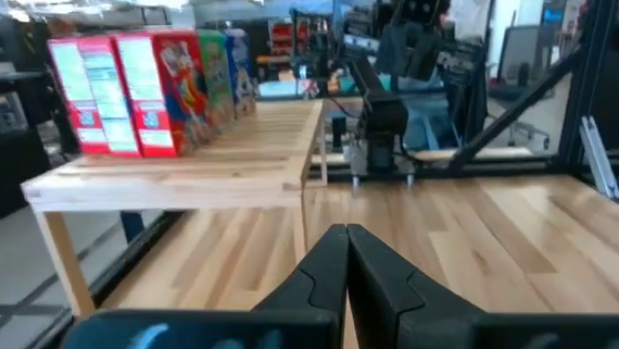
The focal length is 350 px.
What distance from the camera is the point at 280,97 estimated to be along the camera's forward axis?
174.1 cm

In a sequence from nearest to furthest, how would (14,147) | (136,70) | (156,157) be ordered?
(136,70) → (156,157) → (14,147)

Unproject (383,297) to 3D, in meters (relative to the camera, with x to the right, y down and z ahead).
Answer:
(0.014, 0.023, 0.066)

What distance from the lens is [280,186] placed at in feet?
0.966

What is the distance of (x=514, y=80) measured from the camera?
3580 mm

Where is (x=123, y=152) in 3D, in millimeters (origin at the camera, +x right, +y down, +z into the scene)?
(-197, -23, 375)

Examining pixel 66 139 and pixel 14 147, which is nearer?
pixel 14 147

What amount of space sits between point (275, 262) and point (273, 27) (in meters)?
4.412

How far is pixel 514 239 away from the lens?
0.476 metres

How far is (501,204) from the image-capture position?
57.6cm

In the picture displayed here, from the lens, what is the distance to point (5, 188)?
275.6cm

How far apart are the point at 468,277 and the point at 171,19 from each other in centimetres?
490.4

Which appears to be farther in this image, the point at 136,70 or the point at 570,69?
the point at 570,69

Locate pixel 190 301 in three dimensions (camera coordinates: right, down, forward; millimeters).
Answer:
(-138, 148, 407)

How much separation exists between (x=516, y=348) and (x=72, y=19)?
5.212 metres

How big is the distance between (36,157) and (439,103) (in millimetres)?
3234

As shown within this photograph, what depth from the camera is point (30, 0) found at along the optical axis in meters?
3.800

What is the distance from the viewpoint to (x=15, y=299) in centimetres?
180.8

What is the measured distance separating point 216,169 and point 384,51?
26.9 centimetres

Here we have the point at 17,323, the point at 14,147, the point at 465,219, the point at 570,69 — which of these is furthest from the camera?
the point at 14,147

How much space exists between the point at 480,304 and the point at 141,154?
391mm

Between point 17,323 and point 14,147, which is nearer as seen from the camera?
point 17,323

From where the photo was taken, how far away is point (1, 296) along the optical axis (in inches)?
72.66
